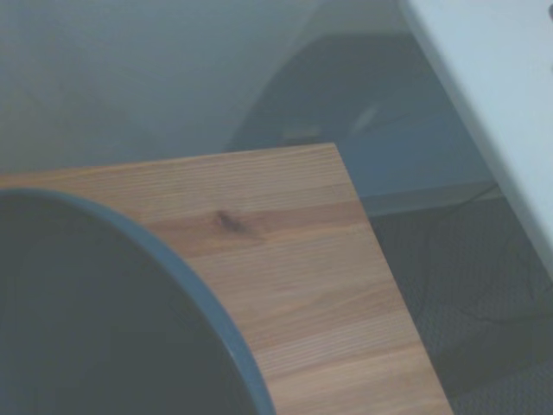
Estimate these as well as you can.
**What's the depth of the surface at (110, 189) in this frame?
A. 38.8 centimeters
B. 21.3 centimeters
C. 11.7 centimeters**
A

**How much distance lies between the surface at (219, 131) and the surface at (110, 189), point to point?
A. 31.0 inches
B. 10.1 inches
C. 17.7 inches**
C

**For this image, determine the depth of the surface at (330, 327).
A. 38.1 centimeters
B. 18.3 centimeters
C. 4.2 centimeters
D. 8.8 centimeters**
A

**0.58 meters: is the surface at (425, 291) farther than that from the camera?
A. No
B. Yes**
B

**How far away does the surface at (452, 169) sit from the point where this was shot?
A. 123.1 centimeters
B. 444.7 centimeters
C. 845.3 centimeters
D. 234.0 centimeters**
A

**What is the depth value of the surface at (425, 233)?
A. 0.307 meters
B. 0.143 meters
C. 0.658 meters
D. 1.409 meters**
D

